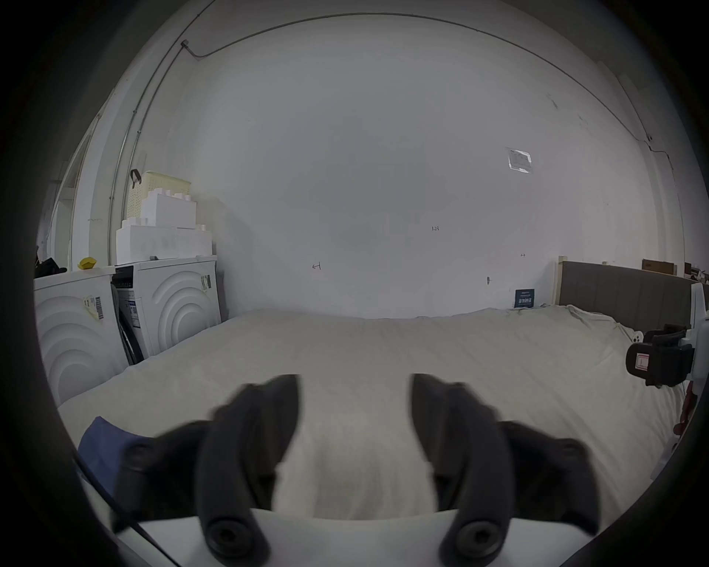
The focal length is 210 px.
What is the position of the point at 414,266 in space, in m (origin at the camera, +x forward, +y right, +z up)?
(1.078, 0.314, 0.093)

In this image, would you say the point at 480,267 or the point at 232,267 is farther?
the point at 232,267

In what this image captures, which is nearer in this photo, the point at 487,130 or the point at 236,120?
the point at 487,130

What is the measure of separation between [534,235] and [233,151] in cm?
201.7

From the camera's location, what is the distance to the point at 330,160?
102.4 cm

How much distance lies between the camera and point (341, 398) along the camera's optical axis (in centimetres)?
41.3

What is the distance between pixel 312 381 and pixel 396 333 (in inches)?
16.65

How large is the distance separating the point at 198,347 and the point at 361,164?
3.753 feet

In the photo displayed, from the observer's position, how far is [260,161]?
1046 millimetres

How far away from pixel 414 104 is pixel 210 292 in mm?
1634

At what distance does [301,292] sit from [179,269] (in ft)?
2.160

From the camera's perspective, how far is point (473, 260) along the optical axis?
3.455 ft

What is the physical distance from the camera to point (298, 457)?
0.252 metres

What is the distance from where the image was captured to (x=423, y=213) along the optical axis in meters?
1.039

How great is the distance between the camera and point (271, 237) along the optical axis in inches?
43.64

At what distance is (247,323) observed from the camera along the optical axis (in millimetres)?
881

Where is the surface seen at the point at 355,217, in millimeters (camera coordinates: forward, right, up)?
(1064, 1, 352)

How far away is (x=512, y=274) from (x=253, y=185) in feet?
5.411

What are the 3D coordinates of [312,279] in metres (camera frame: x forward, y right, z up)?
(1.124, -0.229, 0.025)

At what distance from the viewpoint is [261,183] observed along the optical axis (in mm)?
1067
